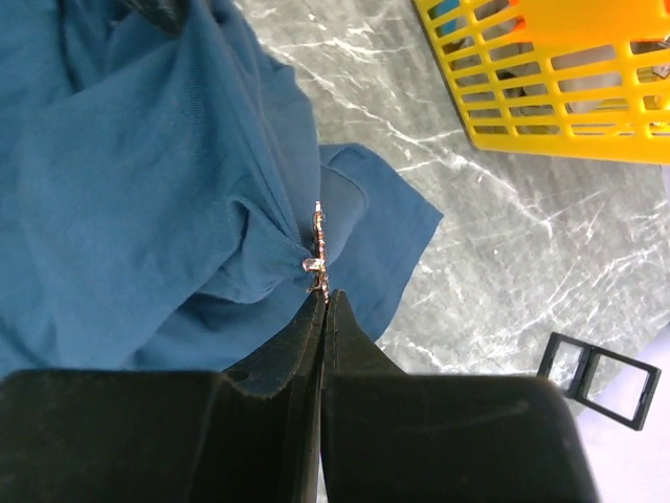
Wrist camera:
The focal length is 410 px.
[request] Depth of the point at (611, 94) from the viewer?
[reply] Close to 231 millimetres.
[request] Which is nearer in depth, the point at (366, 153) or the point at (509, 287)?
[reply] That's the point at (366, 153).
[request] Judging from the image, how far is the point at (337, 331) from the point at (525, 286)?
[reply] It comes to 392 millimetres.
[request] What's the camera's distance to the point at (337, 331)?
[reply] About 101 millimetres from the camera.
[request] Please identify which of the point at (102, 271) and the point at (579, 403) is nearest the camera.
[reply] I'd say the point at (102, 271).
